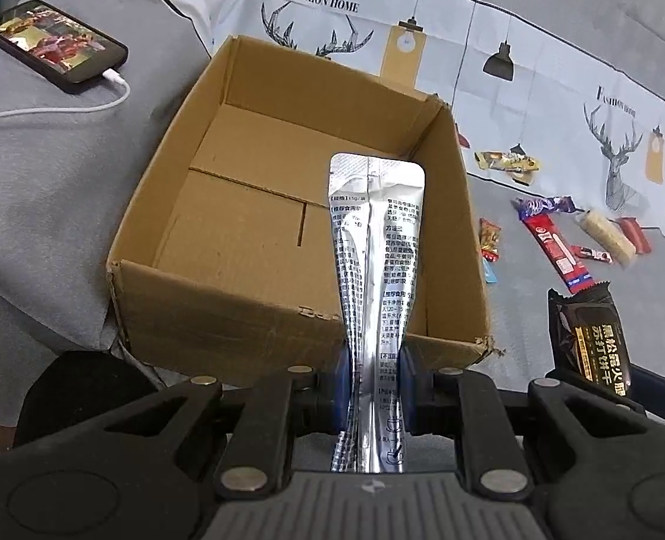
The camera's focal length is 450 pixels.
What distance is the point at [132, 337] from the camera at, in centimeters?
It's about 32.0 cm away.
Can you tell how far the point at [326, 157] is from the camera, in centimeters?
It's about 53.0 cm away.
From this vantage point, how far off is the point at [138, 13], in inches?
I'd say 15.1 in.
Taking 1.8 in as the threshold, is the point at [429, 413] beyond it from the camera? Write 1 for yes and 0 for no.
1
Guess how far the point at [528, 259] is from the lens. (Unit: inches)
It's about 22.4 in away.
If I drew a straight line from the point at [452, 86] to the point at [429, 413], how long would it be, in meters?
About 0.674 m, straight-line.
